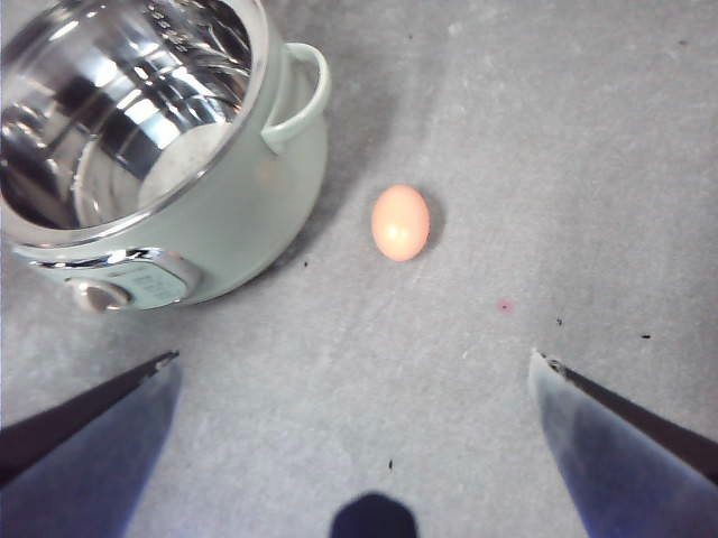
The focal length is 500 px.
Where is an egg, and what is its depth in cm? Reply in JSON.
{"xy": [401, 222], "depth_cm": 35.8}
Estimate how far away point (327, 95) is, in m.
0.312
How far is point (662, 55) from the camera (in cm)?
39.4
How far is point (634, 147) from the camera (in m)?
0.372
